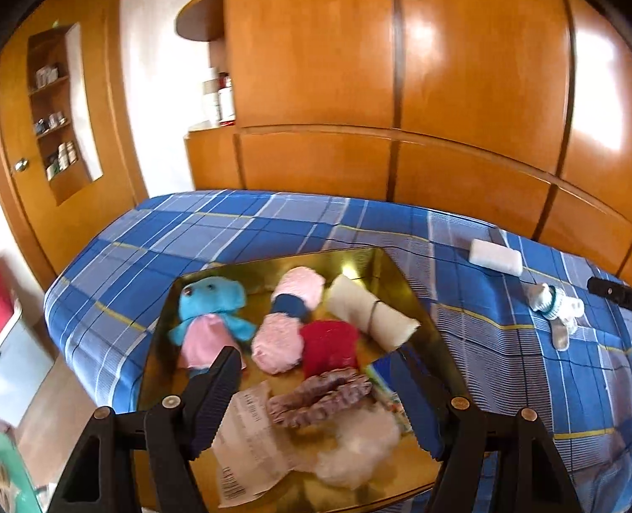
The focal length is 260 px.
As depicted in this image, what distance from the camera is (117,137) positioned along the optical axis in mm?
1175

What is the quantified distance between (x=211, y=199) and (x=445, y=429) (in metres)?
0.67

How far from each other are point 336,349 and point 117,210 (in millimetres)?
1791

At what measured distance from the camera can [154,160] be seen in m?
1.36

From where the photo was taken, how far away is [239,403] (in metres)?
0.19

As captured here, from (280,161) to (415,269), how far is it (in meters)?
0.41

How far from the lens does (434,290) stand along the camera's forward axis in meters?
0.32

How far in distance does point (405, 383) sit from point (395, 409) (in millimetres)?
116

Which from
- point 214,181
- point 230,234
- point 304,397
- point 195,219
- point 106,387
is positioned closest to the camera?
point 304,397

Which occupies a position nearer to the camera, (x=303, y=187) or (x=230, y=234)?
(x=230, y=234)

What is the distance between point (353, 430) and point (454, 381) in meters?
0.09

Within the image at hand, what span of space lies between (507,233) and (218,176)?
73.7 centimetres

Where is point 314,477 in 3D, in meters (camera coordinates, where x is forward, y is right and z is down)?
(0.152, -0.001, 0.178)

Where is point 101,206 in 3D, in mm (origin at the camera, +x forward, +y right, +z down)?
(1203, -1359, -362)

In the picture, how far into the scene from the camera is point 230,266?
305 millimetres

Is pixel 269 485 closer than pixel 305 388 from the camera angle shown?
Yes

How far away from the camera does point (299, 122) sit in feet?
1.70

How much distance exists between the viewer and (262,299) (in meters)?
0.32

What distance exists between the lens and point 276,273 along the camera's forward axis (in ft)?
1.05

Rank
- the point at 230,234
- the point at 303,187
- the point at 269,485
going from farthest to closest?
the point at 303,187, the point at 230,234, the point at 269,485

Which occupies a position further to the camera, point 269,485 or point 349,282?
point 349,282

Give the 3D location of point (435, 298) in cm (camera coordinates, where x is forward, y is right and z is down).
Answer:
(29.9, 15.1, 5.1)

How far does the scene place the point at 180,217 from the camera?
544 mm
